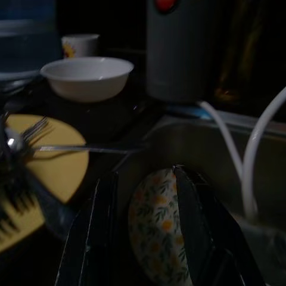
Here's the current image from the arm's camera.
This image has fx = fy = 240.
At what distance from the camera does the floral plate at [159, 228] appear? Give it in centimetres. 36.5cm
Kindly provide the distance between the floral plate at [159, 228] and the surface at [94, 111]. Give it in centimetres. 20.5cm
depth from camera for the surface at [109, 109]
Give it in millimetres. 371mm
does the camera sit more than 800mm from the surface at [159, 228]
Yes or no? no
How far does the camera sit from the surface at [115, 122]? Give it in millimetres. 334mm
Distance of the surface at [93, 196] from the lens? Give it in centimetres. 8.3cm
